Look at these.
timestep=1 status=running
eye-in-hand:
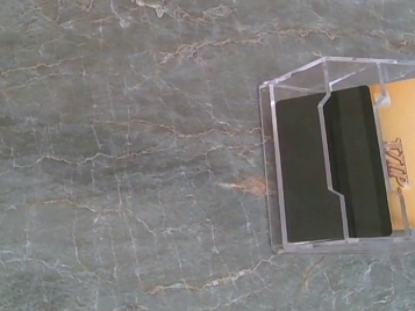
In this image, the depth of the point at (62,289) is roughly 0.219 metres.
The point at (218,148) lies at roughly 0.268 metres from the camera.
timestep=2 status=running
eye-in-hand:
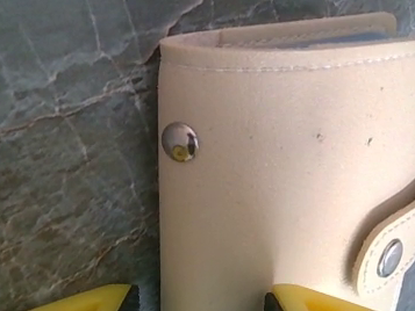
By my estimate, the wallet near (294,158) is 0.080 metres from the camera.
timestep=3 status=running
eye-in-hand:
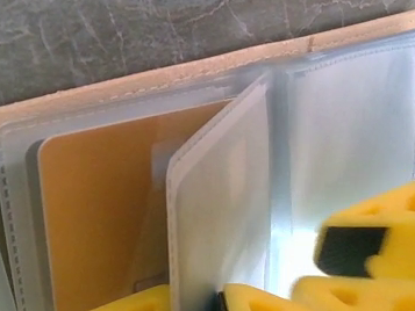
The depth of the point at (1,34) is 0.075 metres.
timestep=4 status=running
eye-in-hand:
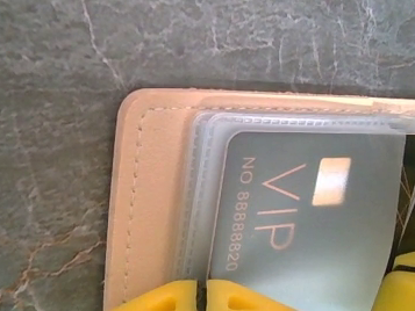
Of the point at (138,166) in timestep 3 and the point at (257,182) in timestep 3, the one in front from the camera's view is the point at (138,166) in timestep 3.
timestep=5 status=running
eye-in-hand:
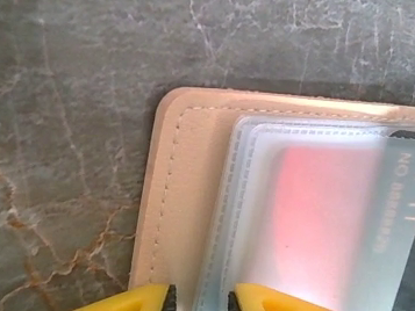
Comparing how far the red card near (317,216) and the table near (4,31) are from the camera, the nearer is the table.
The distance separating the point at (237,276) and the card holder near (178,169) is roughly 0.028 metres.
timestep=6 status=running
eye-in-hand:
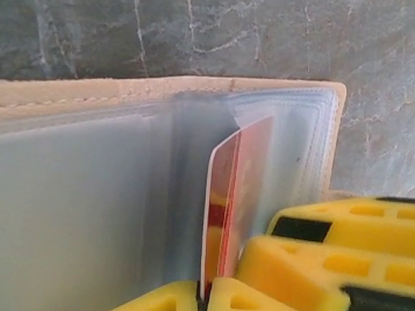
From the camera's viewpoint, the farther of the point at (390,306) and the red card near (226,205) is the red card near (226,205).
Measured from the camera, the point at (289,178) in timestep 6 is 0.148 metres away.
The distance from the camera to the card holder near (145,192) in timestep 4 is 0.087 metres.
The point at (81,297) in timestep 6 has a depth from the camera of 0.099 metres.
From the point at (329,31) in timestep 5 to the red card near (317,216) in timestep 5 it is 0.039 metres.
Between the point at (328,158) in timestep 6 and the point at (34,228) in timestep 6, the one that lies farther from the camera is the point at (328,158) in timestep 6.
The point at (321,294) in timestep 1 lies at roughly 0.264 metres from the camera.
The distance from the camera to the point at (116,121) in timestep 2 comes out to 0.078 metres.
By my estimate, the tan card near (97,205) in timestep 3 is 0.085 metres from the camera.
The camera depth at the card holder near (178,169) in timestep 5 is 0.085 metres.
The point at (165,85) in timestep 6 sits 0.103 metres from the camera.
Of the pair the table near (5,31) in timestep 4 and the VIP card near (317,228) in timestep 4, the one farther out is the VIP card.
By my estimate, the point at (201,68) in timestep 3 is 0.102 metres from the camera.
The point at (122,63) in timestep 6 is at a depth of 0.093 metres.
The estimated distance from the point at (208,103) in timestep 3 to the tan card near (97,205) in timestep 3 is 0.032 metres.
